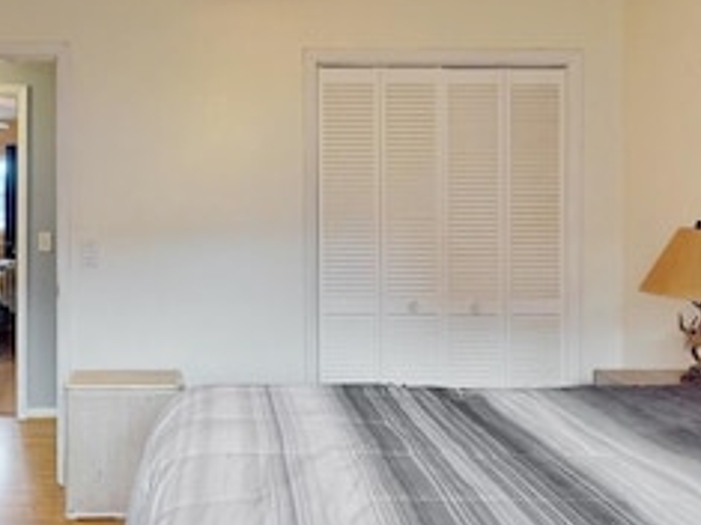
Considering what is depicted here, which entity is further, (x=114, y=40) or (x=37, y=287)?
(x=37, y=287)

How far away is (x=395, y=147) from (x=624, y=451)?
7.02 ft

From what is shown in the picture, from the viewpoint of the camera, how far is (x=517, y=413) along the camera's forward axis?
7.13 feet

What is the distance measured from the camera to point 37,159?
4.31 meters

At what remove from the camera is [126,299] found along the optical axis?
3.45m

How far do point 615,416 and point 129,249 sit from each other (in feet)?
7.10

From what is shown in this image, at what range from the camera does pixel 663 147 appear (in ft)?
12.0

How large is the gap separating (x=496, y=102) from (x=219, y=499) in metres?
2.83

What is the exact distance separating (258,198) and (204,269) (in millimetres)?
424

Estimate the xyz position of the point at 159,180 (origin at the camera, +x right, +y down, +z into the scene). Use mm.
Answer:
(-913, -387, 3441)

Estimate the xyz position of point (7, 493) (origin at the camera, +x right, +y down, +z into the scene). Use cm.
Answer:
(-149, 100, 311)

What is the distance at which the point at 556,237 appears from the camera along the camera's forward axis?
3925 millimetres

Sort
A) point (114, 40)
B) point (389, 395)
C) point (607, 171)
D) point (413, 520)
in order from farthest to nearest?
point (607, 171), point (114, 40), point (389, 395), point (413, 520)

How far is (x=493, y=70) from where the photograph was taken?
3793 mm

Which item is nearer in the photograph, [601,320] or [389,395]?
[389,395]

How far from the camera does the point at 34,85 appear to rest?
4357 millimetres

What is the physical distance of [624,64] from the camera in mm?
3902

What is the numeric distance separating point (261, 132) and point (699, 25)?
186 cm

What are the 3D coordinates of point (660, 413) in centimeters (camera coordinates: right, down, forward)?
(77, 38, 221)

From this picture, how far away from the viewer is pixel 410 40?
3657 millimetres

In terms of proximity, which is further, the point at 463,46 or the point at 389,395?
the point at 463,46

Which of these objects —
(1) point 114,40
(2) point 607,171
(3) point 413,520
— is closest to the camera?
(3) point 413,520

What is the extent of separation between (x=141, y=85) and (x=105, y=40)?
27cm
